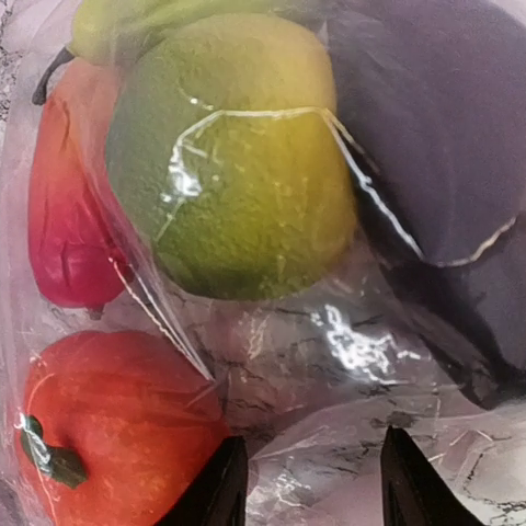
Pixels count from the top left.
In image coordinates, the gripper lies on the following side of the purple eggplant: left.
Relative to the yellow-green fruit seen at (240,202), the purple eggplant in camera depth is farther.
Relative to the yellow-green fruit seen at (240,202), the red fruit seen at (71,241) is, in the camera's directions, 6.2 centimeters left, 0.6 centimeters down and 3.0 centimeters forward.
